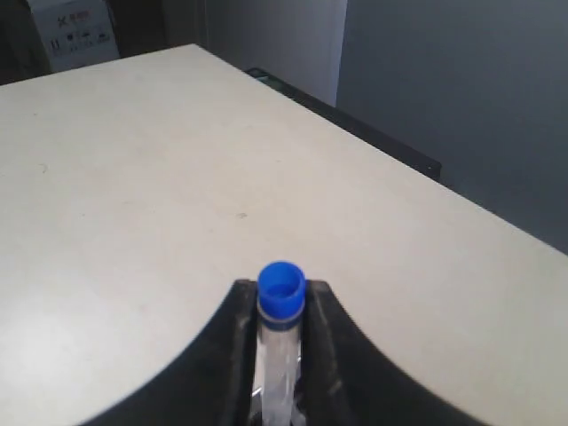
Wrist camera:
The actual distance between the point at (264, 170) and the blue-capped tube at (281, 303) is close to 36.2 cm.
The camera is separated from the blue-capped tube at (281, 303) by 10.5 cm.
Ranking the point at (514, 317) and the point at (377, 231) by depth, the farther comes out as the point at (377, 231).
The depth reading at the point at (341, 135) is 52.9 cm.
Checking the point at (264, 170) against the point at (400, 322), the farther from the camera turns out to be the point at (264, 170).
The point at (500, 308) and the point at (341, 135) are 26.7 cm apart.
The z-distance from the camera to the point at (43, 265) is 35.1 cm.
